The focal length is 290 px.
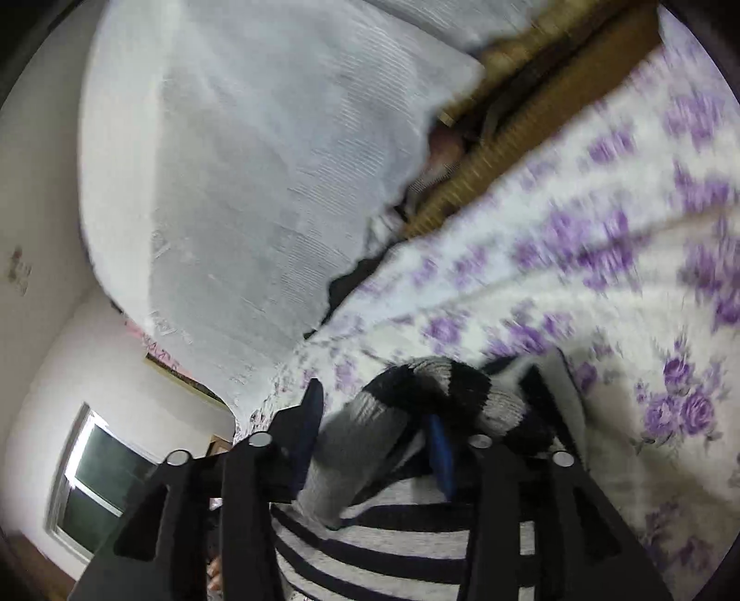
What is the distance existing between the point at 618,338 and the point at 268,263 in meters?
0.675

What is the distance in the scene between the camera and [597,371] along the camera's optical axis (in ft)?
0.370

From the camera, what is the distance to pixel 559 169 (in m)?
0.163

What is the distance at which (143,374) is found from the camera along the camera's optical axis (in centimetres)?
147.6

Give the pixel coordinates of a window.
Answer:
(93, 481)

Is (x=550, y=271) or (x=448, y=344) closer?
(x=550, y=271)

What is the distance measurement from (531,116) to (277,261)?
590mm

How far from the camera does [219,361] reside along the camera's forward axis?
100.6 cm

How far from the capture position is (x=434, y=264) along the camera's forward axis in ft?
0.932

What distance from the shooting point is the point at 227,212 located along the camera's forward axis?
0.559m

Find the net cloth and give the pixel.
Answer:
(259, 185)

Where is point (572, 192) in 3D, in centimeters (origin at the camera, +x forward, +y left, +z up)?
(14.4, -13.4, 8.3)

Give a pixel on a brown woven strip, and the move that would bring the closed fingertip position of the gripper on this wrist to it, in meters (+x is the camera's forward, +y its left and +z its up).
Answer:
(523,130), offset (0.147, -0.195, 0.278)

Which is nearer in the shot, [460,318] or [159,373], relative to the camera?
[460,318]

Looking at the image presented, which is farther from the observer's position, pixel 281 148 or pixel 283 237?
pixel 283 237

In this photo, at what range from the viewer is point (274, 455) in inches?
2.92

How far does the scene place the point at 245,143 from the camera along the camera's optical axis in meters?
0.417

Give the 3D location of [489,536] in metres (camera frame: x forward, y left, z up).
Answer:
(0.043, -0.025, -0.047)

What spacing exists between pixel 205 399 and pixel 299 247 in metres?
1.663

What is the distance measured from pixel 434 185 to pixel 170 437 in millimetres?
2067
